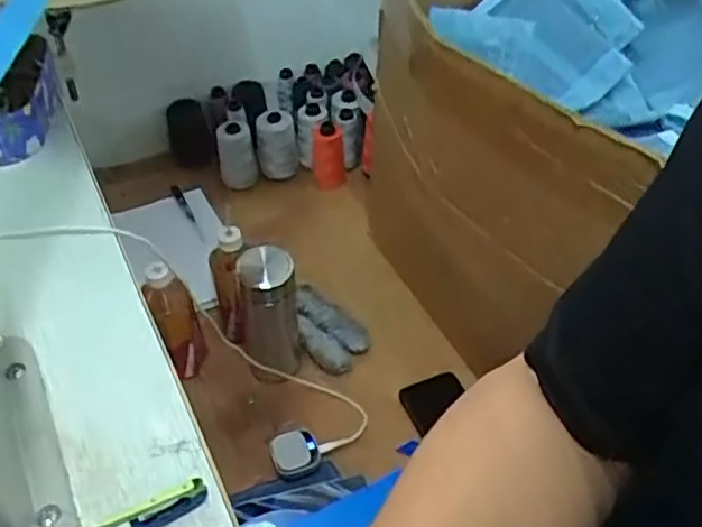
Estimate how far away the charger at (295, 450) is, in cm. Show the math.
Endpoints: (271, 459), (318, 446)
True size ≈ 6.2 cm
Size in pixels = √((318 − 271)² + (459 − 446)²) = 49 px
Focal length ≈ 720 px
Distance = focal length × true size ÷ size in pixels = 720 × 6.2 ÷ 49 = 91.1 cm
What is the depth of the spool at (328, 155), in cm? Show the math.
Endpoints: (325, 121), (330, 189)
True size ≈ 11.6 cm
Size in pixels = √((330 − 325)² + (189 − 121)²) = 68 px
Distance = focal length × true size ÷ size in pixels = 720 × 11.6 ÷ 68 = 122.8 cm
